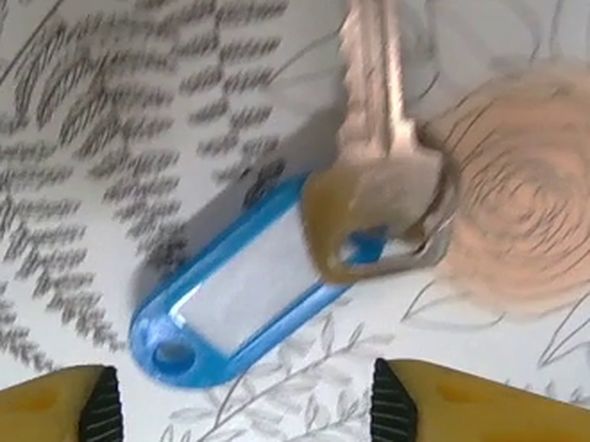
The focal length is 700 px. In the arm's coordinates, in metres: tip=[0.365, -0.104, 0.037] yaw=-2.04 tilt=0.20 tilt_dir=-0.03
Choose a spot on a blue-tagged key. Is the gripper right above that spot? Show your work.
Blue-tagged key: pixel (376, 187)
Where the gripper would land: (256, 305)
Error right in the image ≈ 0.019 m
Error up in the image ≈ 0.022 m
Image right, in the arm's axes = (cos(yaw), sin(yaw)) = (cos(-2.04), sin(-2.04)) = (-0.452, -0.892)
Image up, in the arm's axes = (-sin(yaw), cos(yaw)) = (0.892, -0.452)
Move = error right × image right + error up × image up = 0.019 × (-0.452, -0.892) + 0.022 × (0.892, -0.452) = (0.011, -0.027) m
Goal = tip + move = (0.365, -0.104) + (0.011, -0.027) = (0.376, -0.131) m
Length of the move = √(0.011² + (-0.027)²) = 0.029 m
Lined up (within 0.02 m)? 0.029 ≥ 0.02, so no
